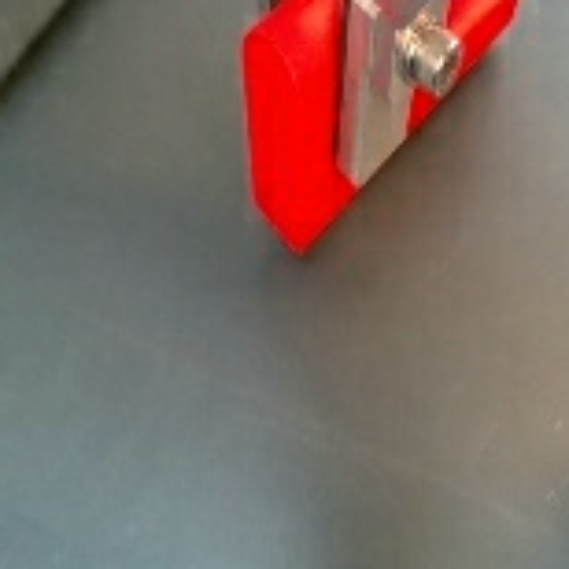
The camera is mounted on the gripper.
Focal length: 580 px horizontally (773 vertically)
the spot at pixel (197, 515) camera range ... 14 centimeters
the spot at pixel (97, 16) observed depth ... 22 centimeters
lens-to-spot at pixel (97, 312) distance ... 16 centimeters
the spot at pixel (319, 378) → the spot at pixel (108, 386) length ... 5 centimeters
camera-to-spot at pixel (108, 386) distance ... 15 centimeters
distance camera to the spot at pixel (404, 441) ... 14 centimeters
